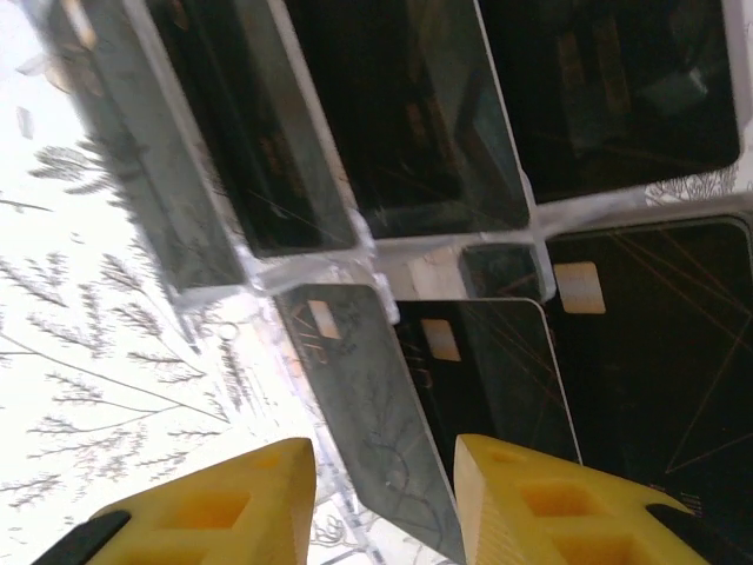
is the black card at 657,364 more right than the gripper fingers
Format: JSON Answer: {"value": true}
